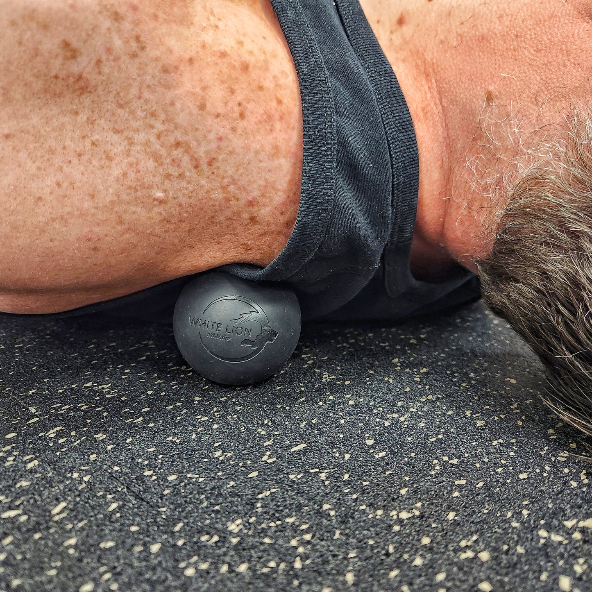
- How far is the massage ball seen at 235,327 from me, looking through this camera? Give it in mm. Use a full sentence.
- The depth of the massage ball seen at 235,327 is 401 mm.
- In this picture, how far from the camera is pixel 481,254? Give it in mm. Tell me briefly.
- The range from the camera to pixel 481,254 is 419 mm.
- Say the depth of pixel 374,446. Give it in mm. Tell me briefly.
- The range from the camera to pixel 374,446 is 383 mm.
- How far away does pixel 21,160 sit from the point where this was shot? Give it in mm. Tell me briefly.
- The image puts pixel 21,160 at a depth of 372 mm.
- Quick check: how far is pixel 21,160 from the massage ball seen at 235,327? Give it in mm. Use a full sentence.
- The real-world distance between pixel 21,160 and the massage ball seen at 235,327 is approximately 127 mm.
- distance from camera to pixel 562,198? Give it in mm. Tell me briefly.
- Pixel 562,198 appears at a camera distance of 376 mm.
